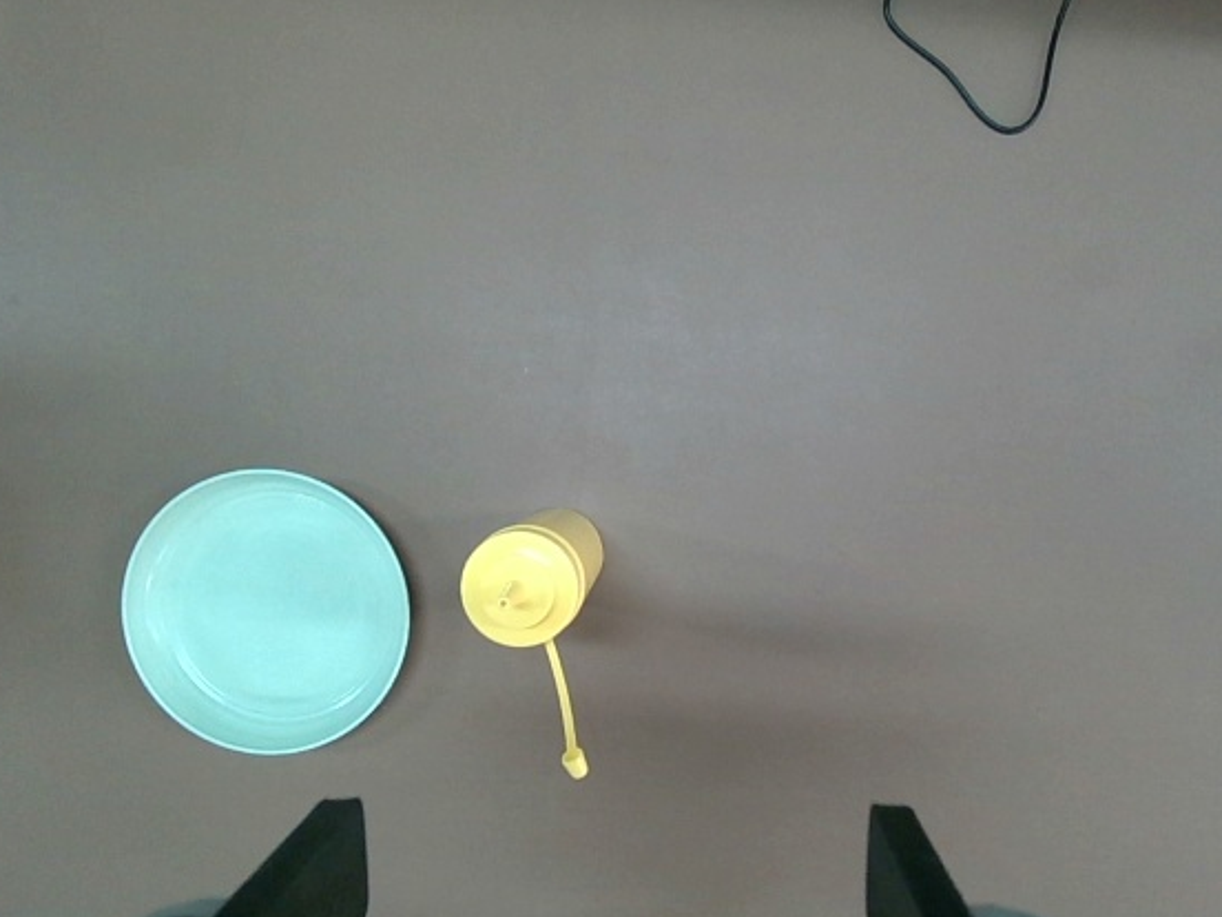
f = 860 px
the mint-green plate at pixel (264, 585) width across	19.7 centimetres
